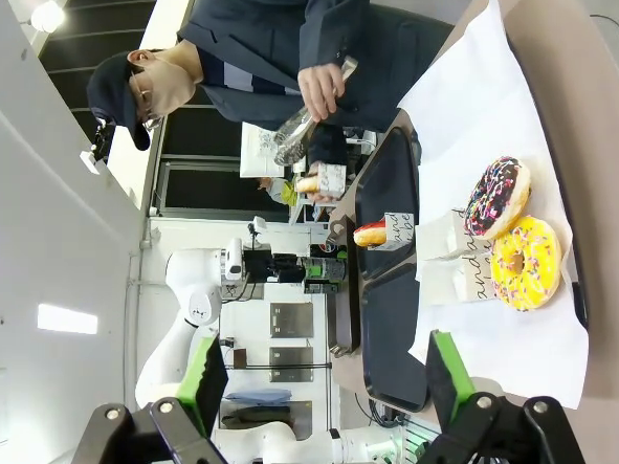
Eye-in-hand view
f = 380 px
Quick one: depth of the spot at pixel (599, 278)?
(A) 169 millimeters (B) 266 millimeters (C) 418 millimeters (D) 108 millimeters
B
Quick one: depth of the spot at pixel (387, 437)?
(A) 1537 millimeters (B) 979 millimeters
B
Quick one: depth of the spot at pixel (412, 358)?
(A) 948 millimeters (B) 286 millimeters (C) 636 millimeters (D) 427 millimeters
C
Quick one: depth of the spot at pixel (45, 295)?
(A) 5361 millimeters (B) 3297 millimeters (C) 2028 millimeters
C
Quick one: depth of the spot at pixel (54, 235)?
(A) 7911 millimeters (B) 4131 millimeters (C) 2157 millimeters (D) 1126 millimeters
C
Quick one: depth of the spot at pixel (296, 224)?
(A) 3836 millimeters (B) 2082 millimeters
A
